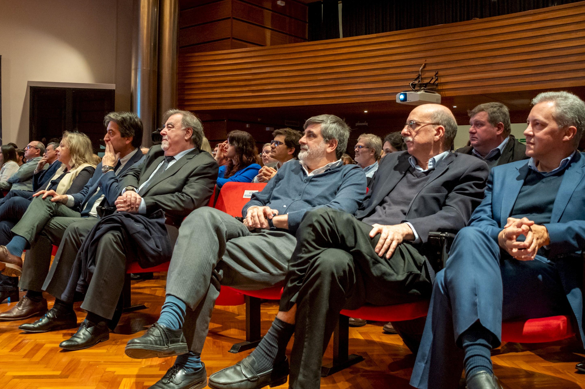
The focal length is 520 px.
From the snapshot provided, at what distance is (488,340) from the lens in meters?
1.51

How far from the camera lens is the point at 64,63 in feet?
27.9

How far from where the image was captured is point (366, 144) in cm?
407

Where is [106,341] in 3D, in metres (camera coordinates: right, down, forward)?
(-0.92, 0.73, 2.58)

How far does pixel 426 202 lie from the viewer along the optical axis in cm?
204

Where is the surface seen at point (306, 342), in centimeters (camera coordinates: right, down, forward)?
(4, 44, 156)

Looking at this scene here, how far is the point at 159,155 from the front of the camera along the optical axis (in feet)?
10.2

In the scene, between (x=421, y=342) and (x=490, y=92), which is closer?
(x=421, y=342)

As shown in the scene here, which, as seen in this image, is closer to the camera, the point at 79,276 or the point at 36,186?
the point at 79,276

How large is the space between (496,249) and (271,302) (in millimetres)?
2099

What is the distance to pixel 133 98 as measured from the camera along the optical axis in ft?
27.1

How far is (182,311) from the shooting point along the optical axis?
68.9 inches

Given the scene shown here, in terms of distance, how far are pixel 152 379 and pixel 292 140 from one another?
222cm

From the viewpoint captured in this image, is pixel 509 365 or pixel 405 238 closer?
pixel 405 238

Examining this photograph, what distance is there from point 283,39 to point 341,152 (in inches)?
319

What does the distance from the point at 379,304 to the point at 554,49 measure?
5977 mm

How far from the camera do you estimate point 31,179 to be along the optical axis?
4.83 metres

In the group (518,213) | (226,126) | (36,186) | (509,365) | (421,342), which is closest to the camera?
(421,342)

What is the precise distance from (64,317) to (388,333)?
1.72 m

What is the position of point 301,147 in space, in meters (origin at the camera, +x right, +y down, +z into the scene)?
(0.04, -0.23, 2.54)

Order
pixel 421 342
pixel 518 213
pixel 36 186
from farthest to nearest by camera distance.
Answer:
pixel 36 186 → pixel 518 213 → pixel 421 342

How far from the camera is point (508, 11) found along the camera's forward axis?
882cm

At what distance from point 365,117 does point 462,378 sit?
323 inches
